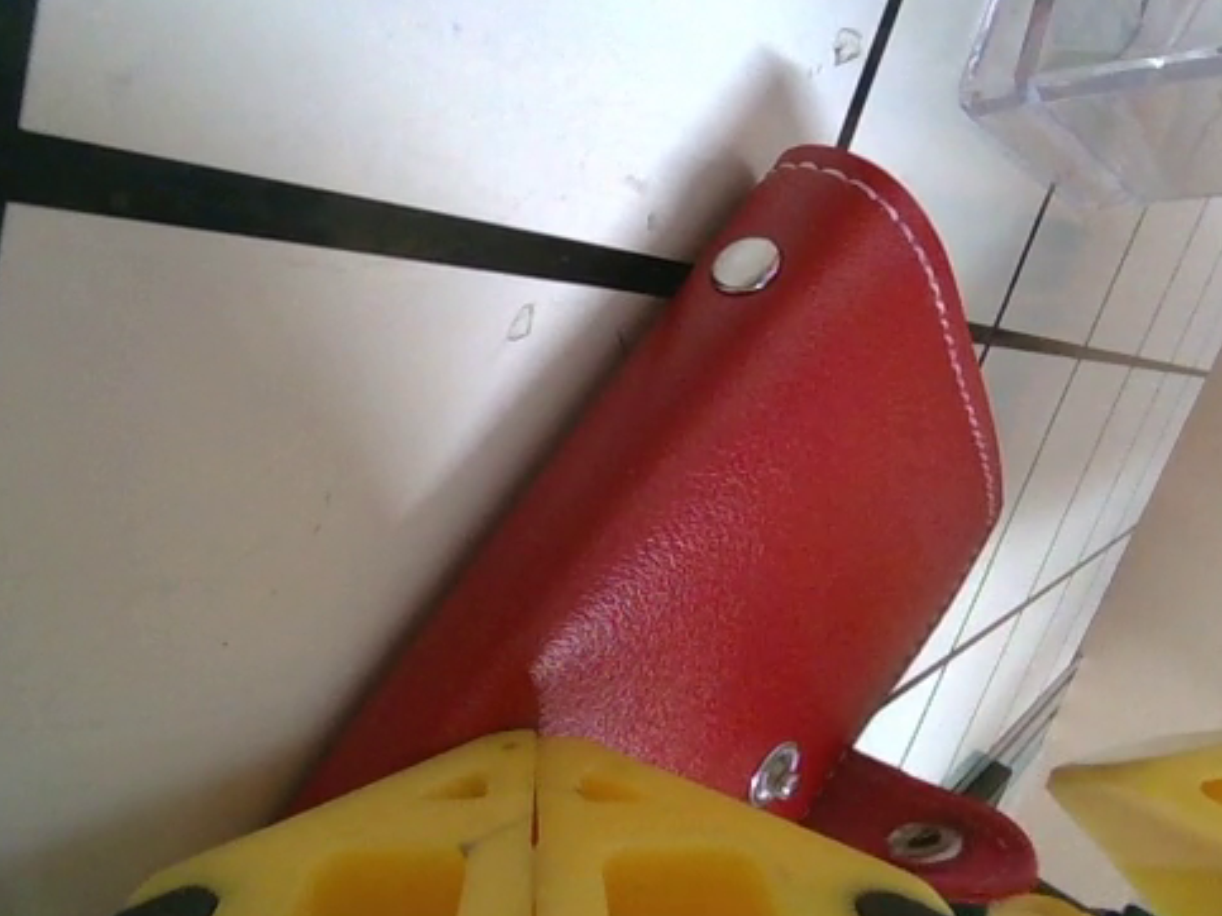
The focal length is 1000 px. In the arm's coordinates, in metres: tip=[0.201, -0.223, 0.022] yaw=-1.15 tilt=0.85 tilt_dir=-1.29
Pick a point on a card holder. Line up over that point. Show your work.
Card holder: at (777, 565)
Going straight down, the gripper lands at: (427, 704)
Error right in the image ~ 0.032 m
Error up in the image ~ 0.009 m
Image right, in the arm's axes = (cos(yaw), sin(yaw)) = (cos(-1.15), sin(-1.15)) = (0.408, -0.913)
Image up, in the arm's axes = (-sin(yaw), cos(yaw)) = (0.913, 0.408)
Move = error right * image right + error up * image up = 0.032 * (0.408, -0.913) + 0.009 * (0.913, 0.408) = (0.021, -0.026) m
New position = tip + move = (0.201, -0.223) + (0.021, -0.026) = (0.222, -0.249) m
Distance to move = sqrt(0.021**2 + (-0.026)**2) = 0.033 m
Lined up before moving (within 0.02 m)? 0.033 >= 0.02, so no
